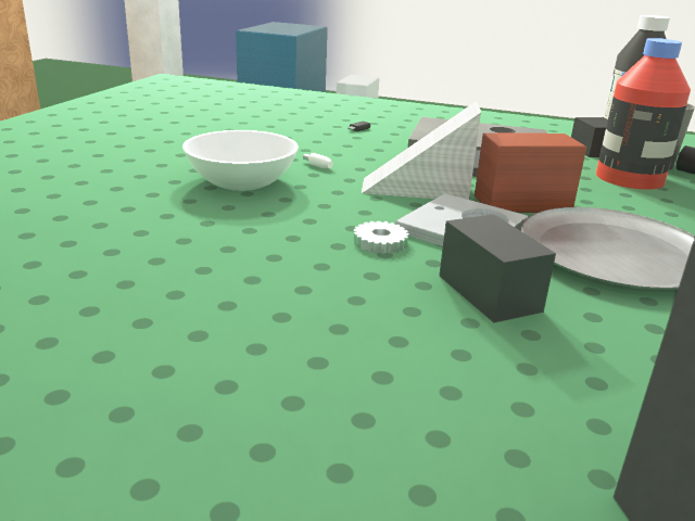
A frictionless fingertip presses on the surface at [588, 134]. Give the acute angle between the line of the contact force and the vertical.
~89°
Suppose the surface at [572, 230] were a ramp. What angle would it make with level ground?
~0°
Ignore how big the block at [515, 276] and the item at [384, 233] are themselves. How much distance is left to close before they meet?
~42 mm
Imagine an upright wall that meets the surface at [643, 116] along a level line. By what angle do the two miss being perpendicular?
~90°
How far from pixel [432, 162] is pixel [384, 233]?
~104 mm
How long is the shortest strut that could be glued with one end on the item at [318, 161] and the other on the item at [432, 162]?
~37 mm
